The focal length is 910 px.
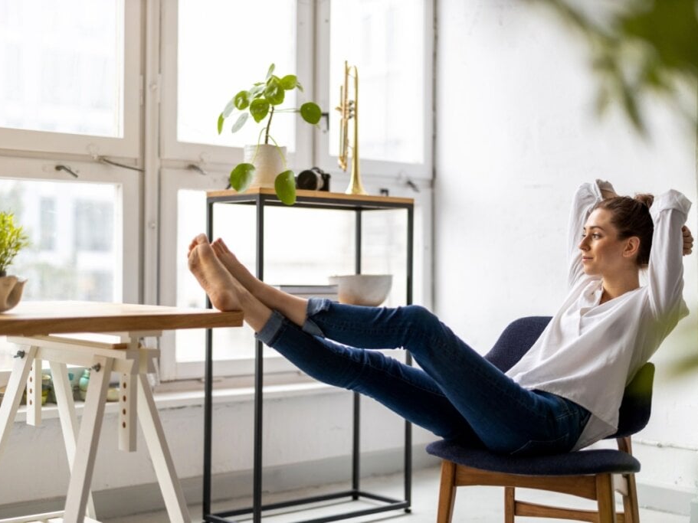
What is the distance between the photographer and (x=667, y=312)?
2077 millimetres

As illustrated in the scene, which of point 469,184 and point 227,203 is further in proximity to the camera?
point 469,184

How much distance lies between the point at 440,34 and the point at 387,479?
189 centimetres

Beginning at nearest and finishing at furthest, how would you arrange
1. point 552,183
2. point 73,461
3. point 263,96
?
point 73,461 → point 263,96 → point 552,183

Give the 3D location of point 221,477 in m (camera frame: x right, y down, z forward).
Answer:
(-0.45, 0.76, 3.21)

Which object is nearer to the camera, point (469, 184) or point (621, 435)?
point (621, 435)

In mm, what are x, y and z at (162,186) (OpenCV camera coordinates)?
(-648, -260, 3163)

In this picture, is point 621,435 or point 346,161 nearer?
point 621,435

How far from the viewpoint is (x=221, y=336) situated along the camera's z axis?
3.34m

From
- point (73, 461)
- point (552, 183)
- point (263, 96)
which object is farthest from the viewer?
point (552, 183)

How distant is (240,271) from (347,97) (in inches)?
51.3

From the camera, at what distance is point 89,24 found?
3.03m

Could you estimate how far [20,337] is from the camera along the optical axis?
2192 mm

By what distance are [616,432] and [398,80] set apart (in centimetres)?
213

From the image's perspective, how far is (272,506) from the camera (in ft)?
10.1

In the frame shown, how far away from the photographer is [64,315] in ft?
5.88

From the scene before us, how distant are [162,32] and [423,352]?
1689mm

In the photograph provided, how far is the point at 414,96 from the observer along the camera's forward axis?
394 centimetres

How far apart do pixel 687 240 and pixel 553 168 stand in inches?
48.4

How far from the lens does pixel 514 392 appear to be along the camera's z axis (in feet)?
6.85

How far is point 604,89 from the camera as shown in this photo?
0.72ft

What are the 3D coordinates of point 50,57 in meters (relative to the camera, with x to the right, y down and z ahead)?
(-0.96, -0.65, 2.93)

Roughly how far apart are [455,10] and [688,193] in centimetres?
134
